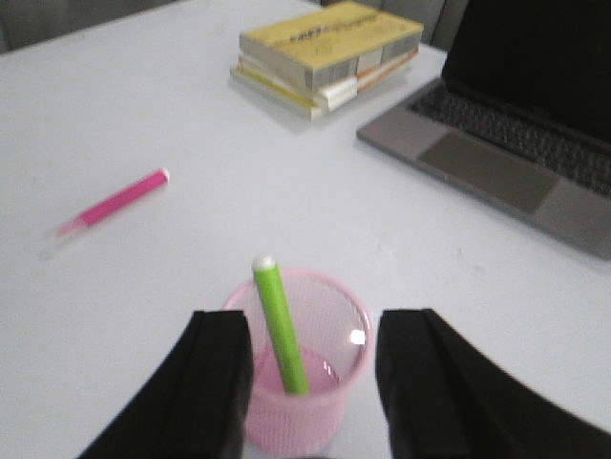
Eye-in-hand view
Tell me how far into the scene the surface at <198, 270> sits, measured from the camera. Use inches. 16.2in
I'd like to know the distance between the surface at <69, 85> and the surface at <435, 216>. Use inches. 19.0in
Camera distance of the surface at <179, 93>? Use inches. 24.1in
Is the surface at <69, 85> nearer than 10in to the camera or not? no
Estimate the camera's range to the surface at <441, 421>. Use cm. 7.9cm
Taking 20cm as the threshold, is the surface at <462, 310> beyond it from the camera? yes
